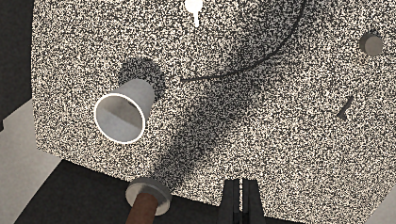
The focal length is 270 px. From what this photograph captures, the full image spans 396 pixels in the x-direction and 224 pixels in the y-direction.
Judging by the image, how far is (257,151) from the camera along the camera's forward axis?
0.44m

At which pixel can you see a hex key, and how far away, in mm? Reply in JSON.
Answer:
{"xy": [344, 109], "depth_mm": 373}

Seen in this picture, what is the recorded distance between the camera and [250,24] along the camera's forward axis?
348mm

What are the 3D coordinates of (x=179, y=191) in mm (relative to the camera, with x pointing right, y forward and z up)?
(-37, 501, -151)

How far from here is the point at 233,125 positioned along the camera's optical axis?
0.42 meters

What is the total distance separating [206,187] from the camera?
19.15 inches

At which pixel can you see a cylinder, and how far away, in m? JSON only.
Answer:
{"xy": [371, 44], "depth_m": 0.308}

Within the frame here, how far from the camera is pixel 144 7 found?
35.7cm

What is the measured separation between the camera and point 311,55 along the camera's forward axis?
0.35 metres

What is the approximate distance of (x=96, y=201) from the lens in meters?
0.58

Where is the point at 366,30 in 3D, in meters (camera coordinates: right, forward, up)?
(0.238, 0.321, 0.121)

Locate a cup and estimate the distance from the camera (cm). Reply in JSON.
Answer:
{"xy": [123, 113], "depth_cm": 40.5}

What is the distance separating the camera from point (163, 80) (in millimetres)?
403
